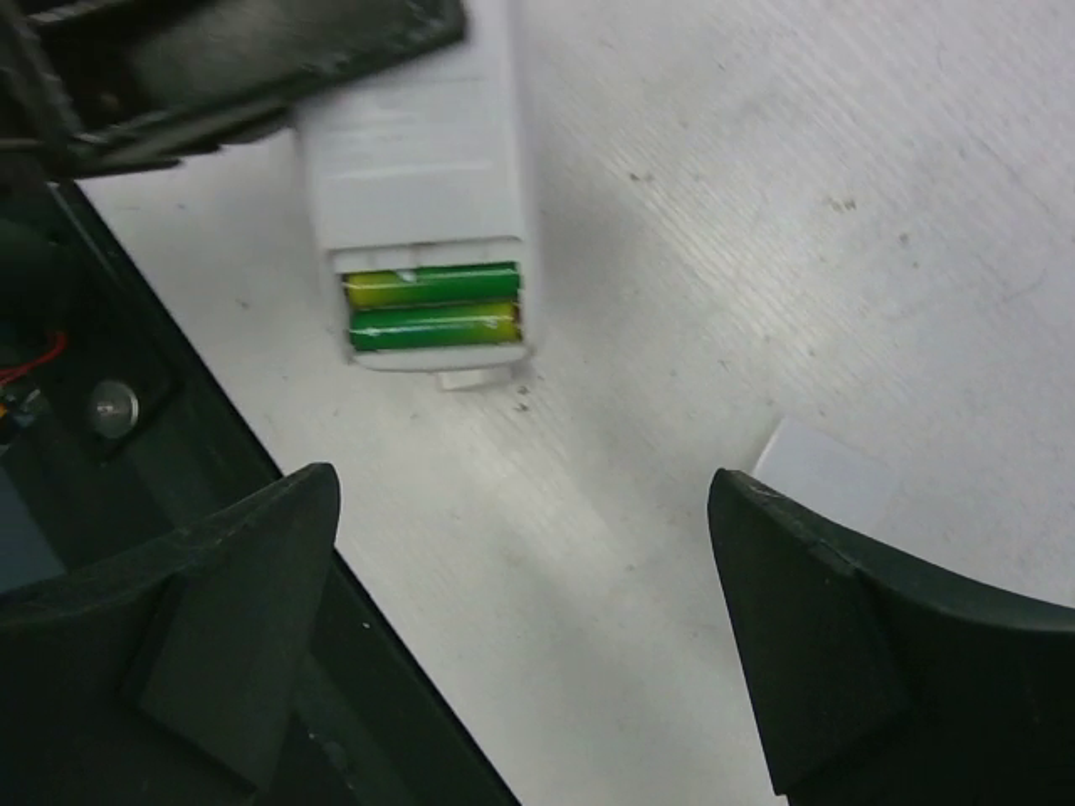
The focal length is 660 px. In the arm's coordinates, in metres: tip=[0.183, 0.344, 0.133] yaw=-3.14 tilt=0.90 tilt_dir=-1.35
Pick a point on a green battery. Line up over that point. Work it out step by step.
Green battery: pixel (482, 323)
Where the gripper would land: (608, 446)
Offset right in the picture ~ -0.013 m
Offset up in the picture ~ 0.037 m
Picture right, in the arm's axes = (cos(yaw), sin(yaw)) = (cos(-3.14), sin(-3.14)) = (-1.000, -0.002)
Picture up, in the arm's axes = (-sin(yaw), cos(yaw)) = (0.002, -1.000)
Move = offset right * picture right + offset up * picture up = -0.013 * (-1.000, -0.002) + 0.037 * (0.002, -1.000) = (0.013, -0.037) m
Goal = tip + move = (0.183, 0.344) + (0.013, -0.037) = (0.196, 0.307) m
Length of the move = sqrt(0.013**2 + (-0.037)**2) = 0.039 m
Lined up to begin with (within 0.02 m)? 0.039 >= 0.02, so no
